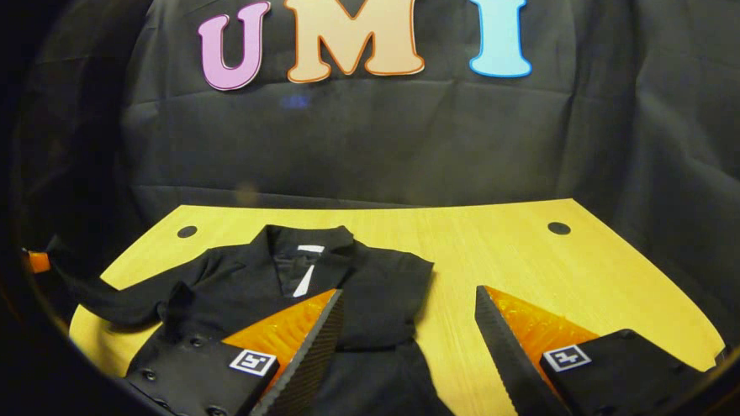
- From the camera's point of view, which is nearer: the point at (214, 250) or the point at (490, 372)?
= point at (490, 372)
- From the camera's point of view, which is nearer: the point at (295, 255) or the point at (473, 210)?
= point at (295, 255)
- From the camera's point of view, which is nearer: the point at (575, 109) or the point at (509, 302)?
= point at (509, 302)
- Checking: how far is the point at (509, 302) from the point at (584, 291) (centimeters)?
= 35.3
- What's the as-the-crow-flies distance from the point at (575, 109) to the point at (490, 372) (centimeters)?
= 75.5
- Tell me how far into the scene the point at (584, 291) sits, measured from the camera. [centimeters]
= 32.4
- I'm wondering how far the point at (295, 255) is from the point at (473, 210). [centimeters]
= 41.6
